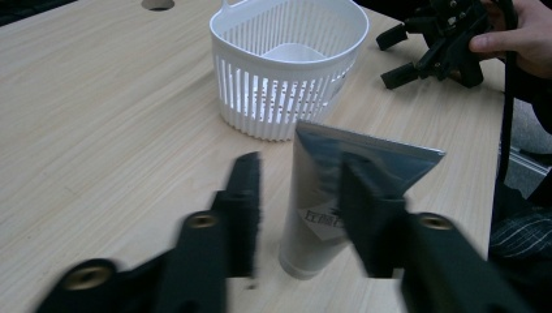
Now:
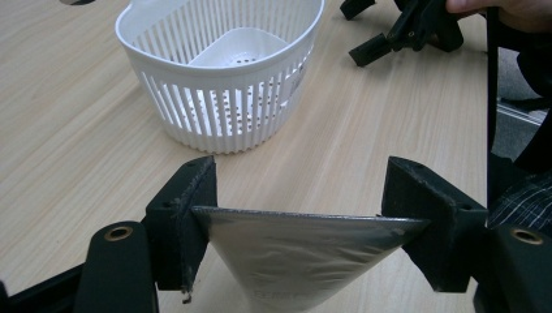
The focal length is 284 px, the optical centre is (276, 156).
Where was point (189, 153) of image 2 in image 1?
[238, 136]
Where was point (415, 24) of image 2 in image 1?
[442, 56]
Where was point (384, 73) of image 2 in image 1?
[409, 97]
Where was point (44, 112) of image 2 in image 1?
[124, 88]
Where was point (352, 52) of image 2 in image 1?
[383, 75]
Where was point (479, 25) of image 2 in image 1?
[499, 69]
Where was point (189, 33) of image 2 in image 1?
[253, 40]
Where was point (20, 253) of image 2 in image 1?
[99, 190]
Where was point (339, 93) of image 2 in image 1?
[368, 107]
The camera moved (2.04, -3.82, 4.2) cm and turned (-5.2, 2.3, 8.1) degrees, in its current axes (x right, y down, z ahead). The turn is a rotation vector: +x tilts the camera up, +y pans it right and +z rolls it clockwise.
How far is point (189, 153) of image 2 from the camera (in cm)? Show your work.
Same point in image 1: (238, 136)
Lens distortion: small
With the camera's turn undone = (238, 136) rotated by (5.2, -2.3, -8.1) degrees = (222, 116)
Shift in y = 116 − 153 = -37 px
Pixels from centre = 116 − 156 = -40 px
Depth = (focal length × move down − pixels from centre × move ahead) / shift = (284 × (-3.82) − (-40) × 4.2) / (-37) = (-1084.88 − (-168)) / (-37) = -916.88 / (-37) = 24.8 cm
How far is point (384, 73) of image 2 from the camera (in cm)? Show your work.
Same point in image 1: (409, 97)
Lens distortion: small
With the camera's turn undone = (409, 97) rotated by (5.2, -2.3, -8.1) degrees = (387, 53)
Shift in y = 53 − 73 = -20 px
Pixels from centre = 53 − 156 = -103 px
Depth = (focal length × move down − pixels from centre × move ahead) / shift = (284 × (-3.82) − (-103) × 4.2) / (-20) = (-1084.88 − (-432.6)) / (-20) = -652.28 / (-20) = 32.6 cm
